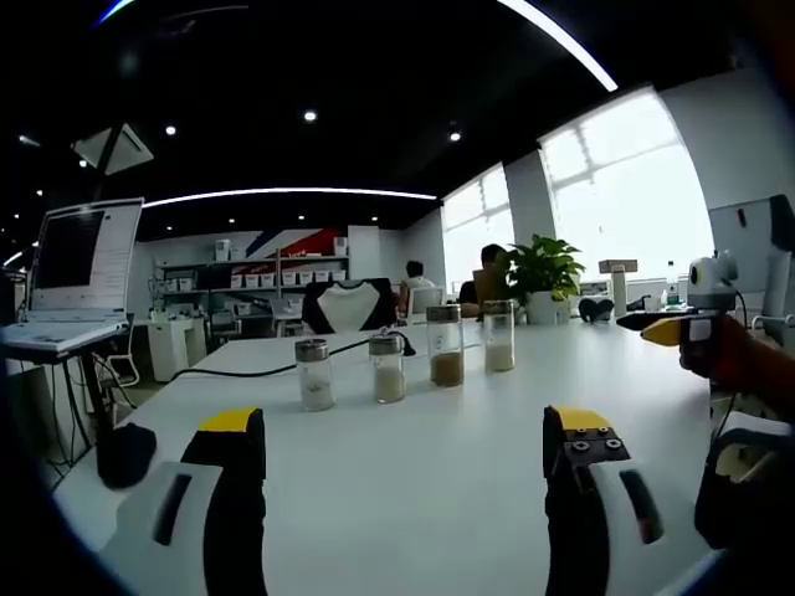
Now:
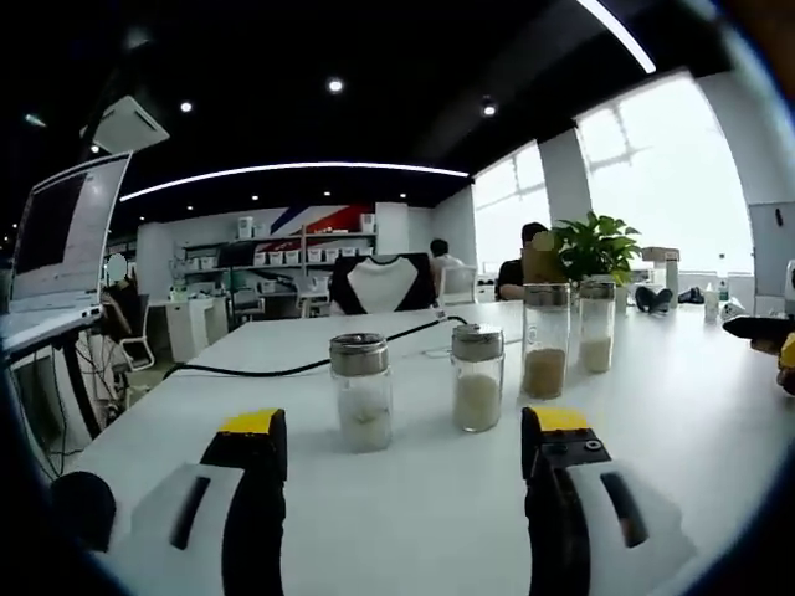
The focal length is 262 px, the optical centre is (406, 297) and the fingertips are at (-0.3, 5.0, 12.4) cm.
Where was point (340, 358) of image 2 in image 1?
[304, 351]
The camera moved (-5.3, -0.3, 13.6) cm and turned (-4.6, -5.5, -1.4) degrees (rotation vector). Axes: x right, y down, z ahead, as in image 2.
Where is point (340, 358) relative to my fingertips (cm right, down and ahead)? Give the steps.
Same point in image 1: (304, 351)
Lens distortion: too large to triangulate
Depth: about 17.4 cm
Right of the camera: about -4.5 cm
Down from the camera: about 4.2 cm
Offset = (right, down, depth) - fingertips = (-4.5, 4.2, 17.4) - (-0.3, 5.0, 12.4) = (-4.2, -0.8, 5.0) cm
Would the fingertips close on that exact spot? no
